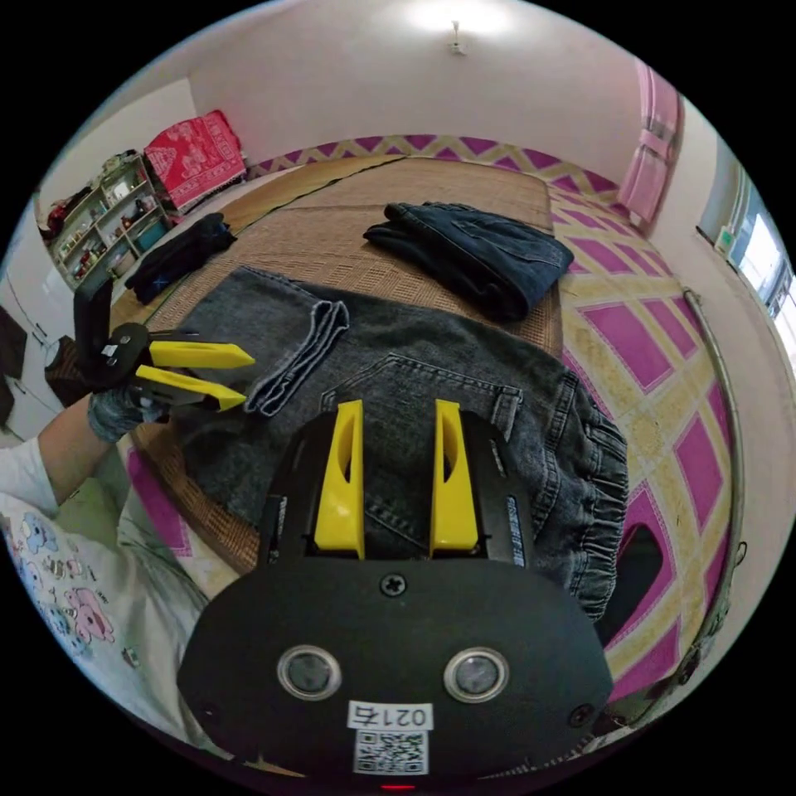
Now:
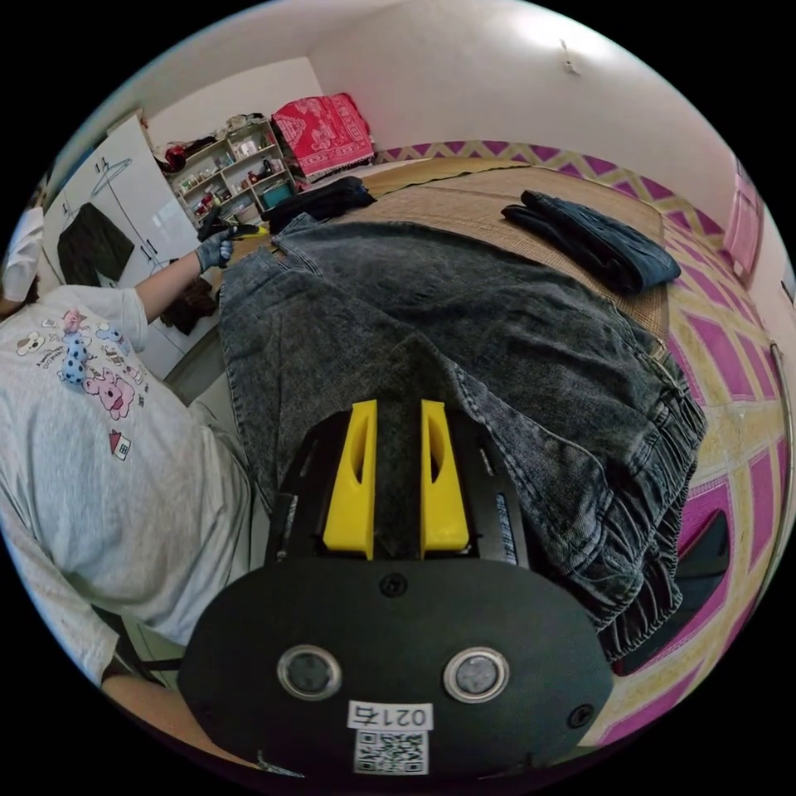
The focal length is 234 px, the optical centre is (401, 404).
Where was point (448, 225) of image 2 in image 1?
[306, 269]
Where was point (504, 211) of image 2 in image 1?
[366, 235]
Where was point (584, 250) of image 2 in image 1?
[457, 275]
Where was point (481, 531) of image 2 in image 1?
on the gripper
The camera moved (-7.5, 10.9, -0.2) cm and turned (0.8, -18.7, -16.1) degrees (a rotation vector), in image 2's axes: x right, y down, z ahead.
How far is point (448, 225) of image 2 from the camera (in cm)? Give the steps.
Match in image 1: (306, 269)
Lens distortion: too large to triangulate
Estimated depth ≈ 40.9 cm
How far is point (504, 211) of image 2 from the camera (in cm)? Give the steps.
Match in image 1: (366, 235)
Lens distortion: too large to triangulate
Estimated depth ≈ 38.5 cm
